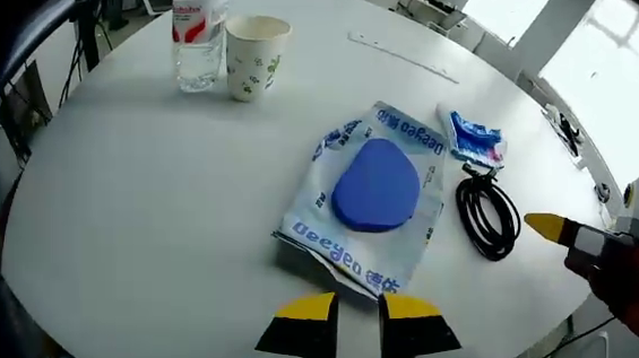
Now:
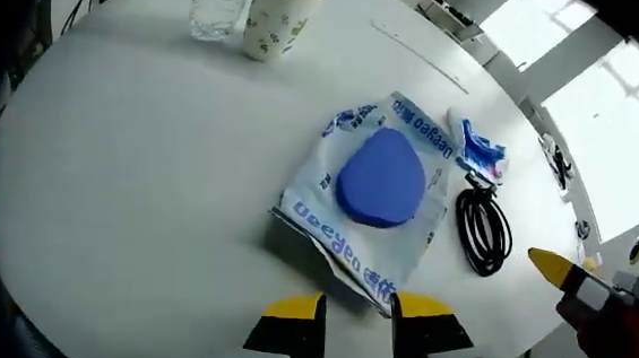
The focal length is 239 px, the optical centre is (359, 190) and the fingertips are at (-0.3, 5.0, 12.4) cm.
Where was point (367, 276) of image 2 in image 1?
[370, 277]
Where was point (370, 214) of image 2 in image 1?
[367, 221]
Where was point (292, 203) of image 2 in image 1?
[292, 224]
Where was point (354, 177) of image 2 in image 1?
[348, 191]
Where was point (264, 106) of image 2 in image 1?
[256, 143]
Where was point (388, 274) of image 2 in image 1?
[391, 273]
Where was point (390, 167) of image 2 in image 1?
[382, 175]
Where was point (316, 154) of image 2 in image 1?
[309, 177]
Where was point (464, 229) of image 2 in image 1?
[467, 219]
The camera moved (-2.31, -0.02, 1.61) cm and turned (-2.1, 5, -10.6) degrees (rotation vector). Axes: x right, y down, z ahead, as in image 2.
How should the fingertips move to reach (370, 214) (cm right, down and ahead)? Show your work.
In image 1: (367, 221)
Lens distortion: small
Without the rotation = (367, 221) rotated by (2.1, -5, 10.6) degrees = (341, 211)
Parallax in x = 341 − 370 = -29 px
Pixels from centre = 341 − 359 = -18 px
Depth = (focal length × move right − pixels from centre × move ahead) ÷ parallax = (239 × (-2.31) − (-18) × 1.61) ÷ (-29) = (-552.09 − (-28.98)) ÷ (-29) = -523.11 ÷ (-29) = 18.0 cm
Right of the camera = (x − centre x) × depth ÷ focal length = (370 − 359) × 18.0 ÷ 239 = 0.8 cm
Down from the camera = (y − centre y) × depth ÷ focal length = (214 − 190) × 18.0 ÷ 239 = 1.8 cm
Offset = (right, down, depth) − fingertips = (0.8, 1.8, 18.0) − (-0.3, 5.0, 12.4) = (1.1, -3.2, 5.6) cm
If I closed now, would that point be between the fingertips? no
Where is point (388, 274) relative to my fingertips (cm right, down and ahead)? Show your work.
In image 1: (391, 273)
Lens distortion: small
Without the rotation = (391, 273) rotated by (2.1, -5, 10.6) degrees = (355, 265)
Parallax in x = 355 − 388 = -33 px
Pixels from centre = 355 − 359 = -4 px
Depth = (focal length × move right − pixels from centre × move ahead) ÷ parallax = (239 × (-2.31) − (-4) × 1.61) ÷ (-33) = (-552.09 − (-6.44)) ÷ (-33) = -545.65 ÷ (-33) = 16.5 cm
Right of the camera ≈ 2.1 cm
Down from the camera ≈ 6.1 cm
Offset = (right, down, depth) − fingertips = (2.1, 6.1, 16.5) − (-0.3, 5.0, 12.4) = (2.4, 1.1, 4.1) cm
If I closed now, would that point be between the fingertips? no
